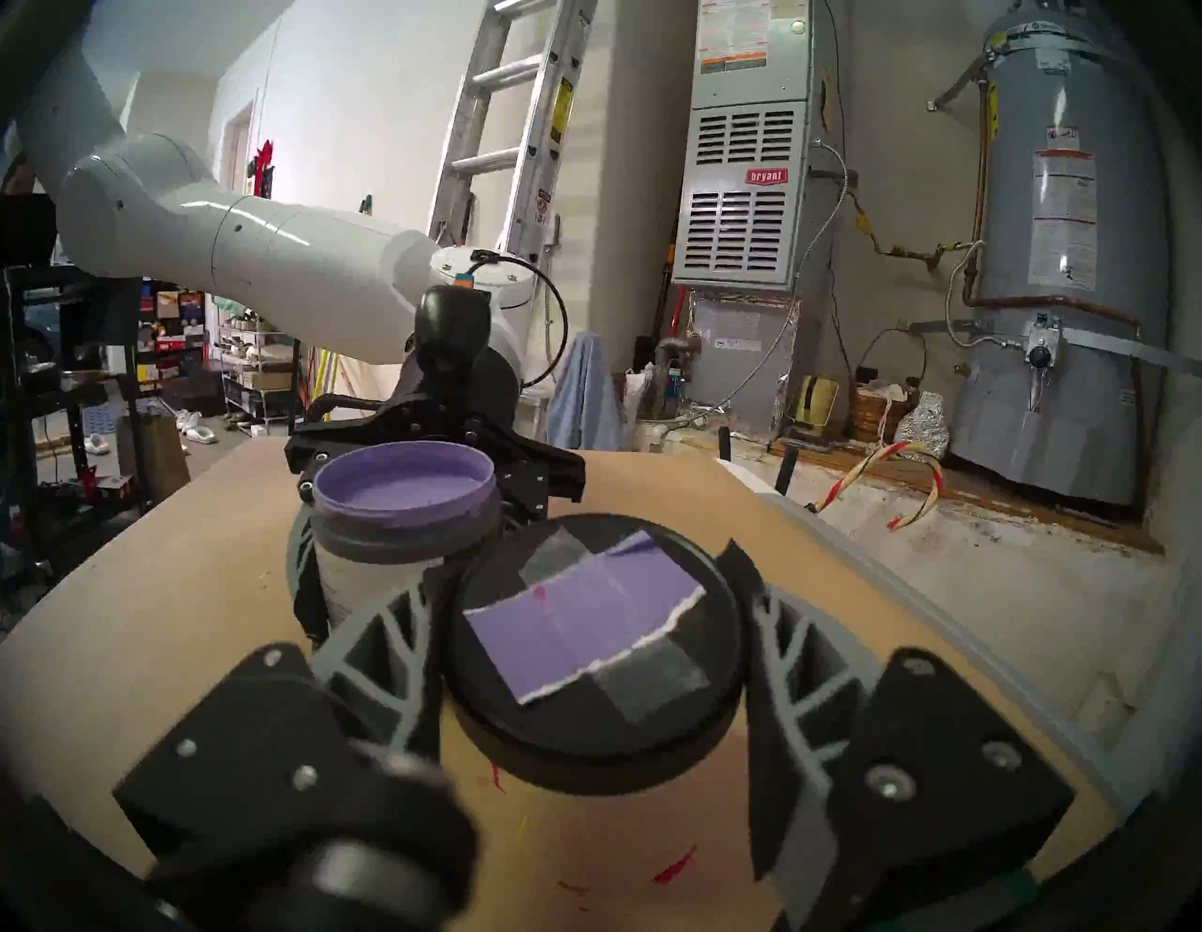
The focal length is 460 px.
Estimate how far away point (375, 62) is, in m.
1.968
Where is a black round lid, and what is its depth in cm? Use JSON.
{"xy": [569, 742], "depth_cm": 7.5}
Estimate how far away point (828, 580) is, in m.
0.265
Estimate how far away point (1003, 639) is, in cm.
100.6
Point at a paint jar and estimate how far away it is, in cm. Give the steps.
Pixel: (406, 506)
Endpoints: (315, 553), (489, 459)
Apparent size = sqrt((489 - 315)^2 + (553 - 459)^2) = 198 px
Real size ≈ 6.9 cm
Depth = focal length * real size / apparent size = 460 * 6.9 / 198 = 16.0 cm
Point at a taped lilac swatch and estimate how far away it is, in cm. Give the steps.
Pixel: (623, 597)
Endpoints: (492, 660), (681, 569)
Apparent size = sqrt((681 - 492)^2 + (660 - 569)^2) = 210 px
Real size ≈ 4.8 cm
Depth = focal length * real size / apparent size = 460 * 4.8 / 210 = 10.5 cm
